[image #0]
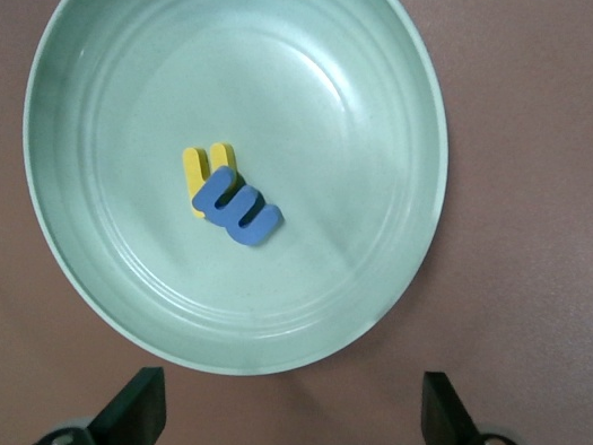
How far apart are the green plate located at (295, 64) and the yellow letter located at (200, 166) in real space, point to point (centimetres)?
6.5
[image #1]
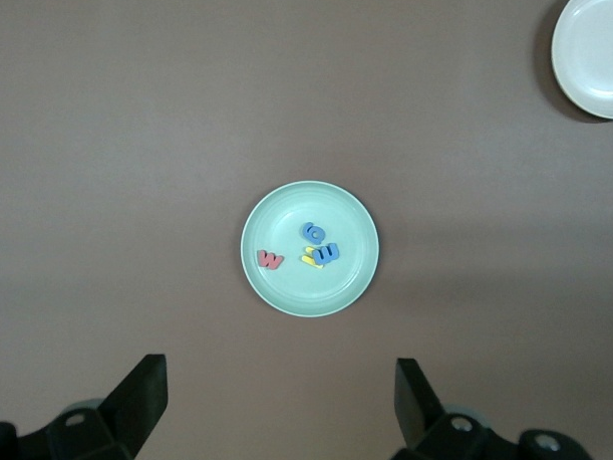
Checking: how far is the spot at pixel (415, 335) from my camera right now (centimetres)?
60.3
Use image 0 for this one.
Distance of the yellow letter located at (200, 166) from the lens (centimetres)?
21.1
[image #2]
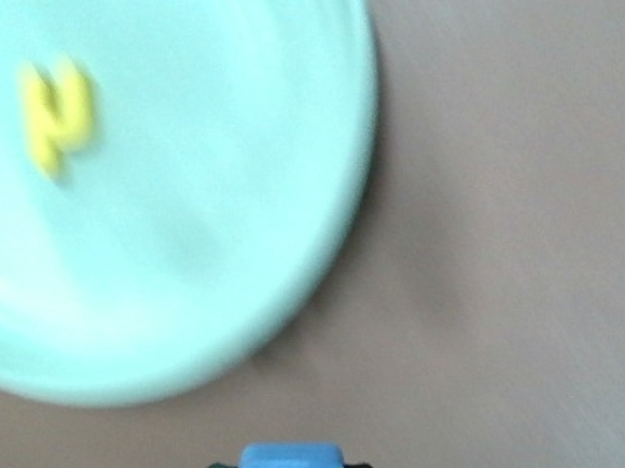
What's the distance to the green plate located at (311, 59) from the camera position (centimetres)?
20.2
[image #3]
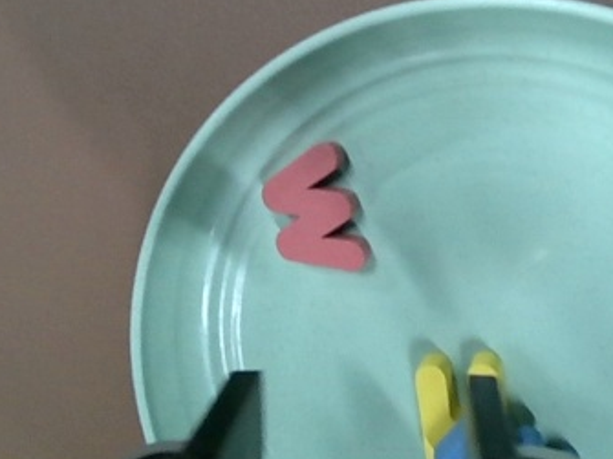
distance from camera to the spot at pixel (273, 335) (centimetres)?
21.9
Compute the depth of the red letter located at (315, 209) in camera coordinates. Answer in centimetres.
20.0
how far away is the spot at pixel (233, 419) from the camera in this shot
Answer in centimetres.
14.6
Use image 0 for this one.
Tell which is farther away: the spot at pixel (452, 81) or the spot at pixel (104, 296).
spot at pixel (104, 296)
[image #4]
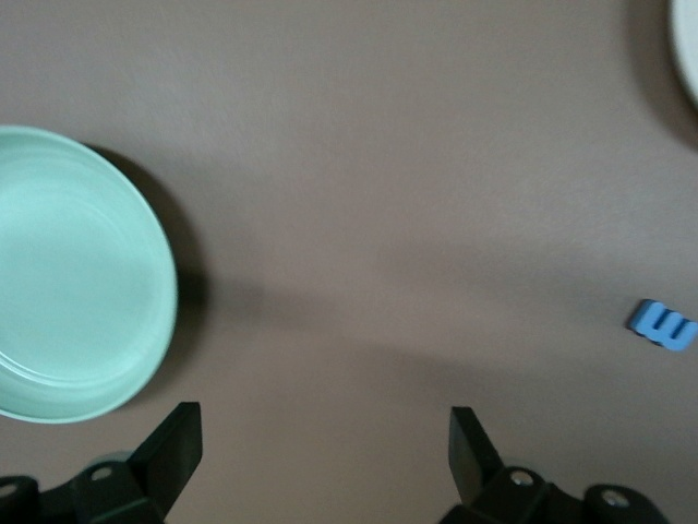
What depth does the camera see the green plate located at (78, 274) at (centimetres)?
29.7
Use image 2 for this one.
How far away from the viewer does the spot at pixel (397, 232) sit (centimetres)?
20.9
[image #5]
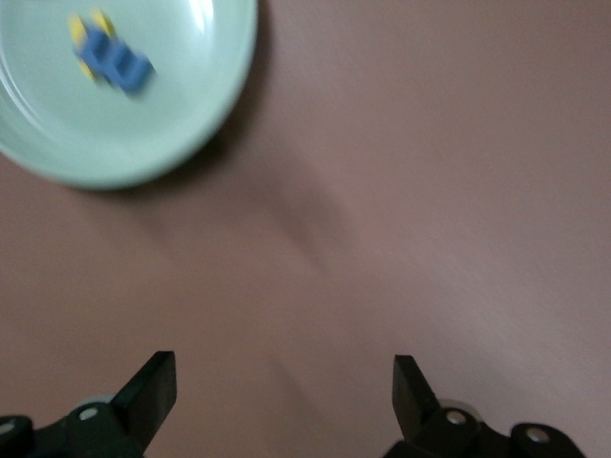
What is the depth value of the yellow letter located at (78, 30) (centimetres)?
22.3
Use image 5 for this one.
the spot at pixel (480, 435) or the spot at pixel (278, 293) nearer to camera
spot at pixel (480, 435)
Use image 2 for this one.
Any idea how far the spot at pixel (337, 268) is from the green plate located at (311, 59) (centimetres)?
6.8
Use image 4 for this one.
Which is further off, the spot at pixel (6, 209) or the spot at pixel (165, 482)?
spot at pixel (6, 209)
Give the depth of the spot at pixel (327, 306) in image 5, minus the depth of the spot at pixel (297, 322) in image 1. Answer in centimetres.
-35.3
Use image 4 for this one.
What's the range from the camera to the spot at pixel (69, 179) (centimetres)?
28.5
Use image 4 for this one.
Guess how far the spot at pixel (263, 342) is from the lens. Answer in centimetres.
30.4
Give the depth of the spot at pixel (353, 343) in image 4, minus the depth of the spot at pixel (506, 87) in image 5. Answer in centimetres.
8.1
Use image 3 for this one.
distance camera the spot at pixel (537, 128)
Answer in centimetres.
17.5
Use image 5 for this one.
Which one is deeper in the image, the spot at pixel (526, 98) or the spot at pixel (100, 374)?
spot at pixel (100, 374)
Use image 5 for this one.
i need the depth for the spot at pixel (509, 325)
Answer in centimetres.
24.1
